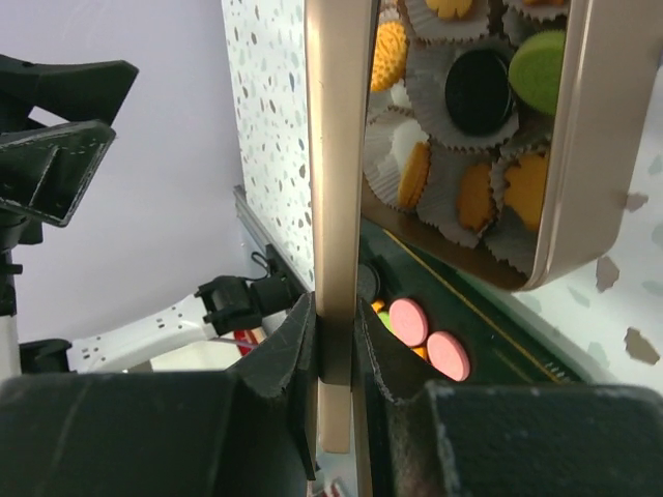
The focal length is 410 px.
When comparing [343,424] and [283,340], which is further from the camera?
[343,424]

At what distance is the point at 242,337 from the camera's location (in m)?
0.91

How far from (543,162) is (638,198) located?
4.5cm

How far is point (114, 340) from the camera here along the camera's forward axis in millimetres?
573

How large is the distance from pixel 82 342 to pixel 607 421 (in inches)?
26.56

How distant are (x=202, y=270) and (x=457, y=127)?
80.8cm

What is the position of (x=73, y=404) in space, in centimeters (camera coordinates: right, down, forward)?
(-2.2, 1.2, 3.2)

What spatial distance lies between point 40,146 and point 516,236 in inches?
11.55

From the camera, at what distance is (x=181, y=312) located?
611 mm

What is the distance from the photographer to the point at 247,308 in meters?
0.63

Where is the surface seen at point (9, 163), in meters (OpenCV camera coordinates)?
(-0.209, -0.058, 0.255)

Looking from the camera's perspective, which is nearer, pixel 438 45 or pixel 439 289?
pixel 438 45

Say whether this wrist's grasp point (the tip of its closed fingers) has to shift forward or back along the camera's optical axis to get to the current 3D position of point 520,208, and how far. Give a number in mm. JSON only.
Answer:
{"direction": "forward", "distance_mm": 75}

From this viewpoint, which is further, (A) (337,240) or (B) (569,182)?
(B) (569,182)

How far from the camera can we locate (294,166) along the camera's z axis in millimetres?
545

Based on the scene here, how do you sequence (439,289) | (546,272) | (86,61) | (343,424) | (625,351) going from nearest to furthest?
(343,424)
(546,272)
(625,351)
(439,289)
(86,61)

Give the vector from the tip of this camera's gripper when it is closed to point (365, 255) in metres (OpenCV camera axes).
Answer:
(0.028, -0.017, 0.286)

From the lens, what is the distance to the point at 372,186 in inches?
12.75

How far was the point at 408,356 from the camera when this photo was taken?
0.09 metres

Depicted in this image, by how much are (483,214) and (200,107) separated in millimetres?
645

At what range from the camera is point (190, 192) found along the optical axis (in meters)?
0.82

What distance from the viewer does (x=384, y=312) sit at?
1.375 feet

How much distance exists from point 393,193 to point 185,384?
0.29m

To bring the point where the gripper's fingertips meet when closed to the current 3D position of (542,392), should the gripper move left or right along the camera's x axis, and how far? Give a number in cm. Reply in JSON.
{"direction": "right", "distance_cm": 1.8}

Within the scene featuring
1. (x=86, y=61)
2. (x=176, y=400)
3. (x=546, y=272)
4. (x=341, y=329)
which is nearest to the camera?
(x=176, y=400)

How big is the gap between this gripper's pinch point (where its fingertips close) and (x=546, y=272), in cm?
9.5

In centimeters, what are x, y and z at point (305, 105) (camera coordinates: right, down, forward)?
(-4.0, -17.1, 46.5)
